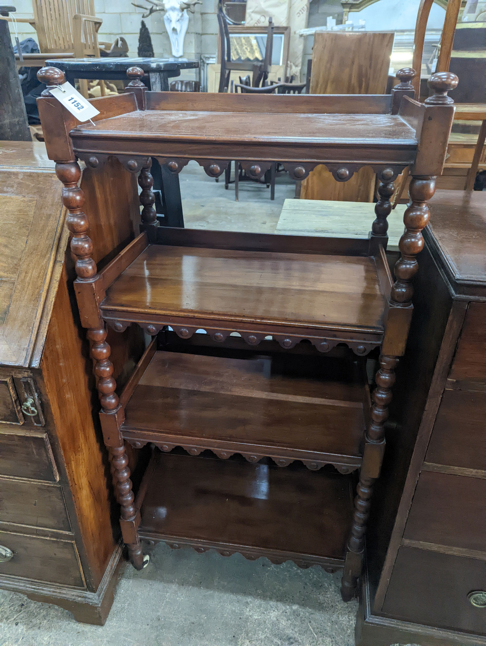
What's the depth of the second tier shelf at <250, 294> in this frame?
=> I'd estimate 119.4 centimetres.
What's the depth of the auction label tag at <74, 101> in this frame?
=> I'd estimate 97.9 centimetres.
What's the depth of the top shelf of whatnot at <258, 129> in this frame?
=> I'd estimate 106.1 centimetres.
What's the depth of the bobbin turned column at <399, 323> in this frame?
=> I'd estimate 104.8 centimetres.
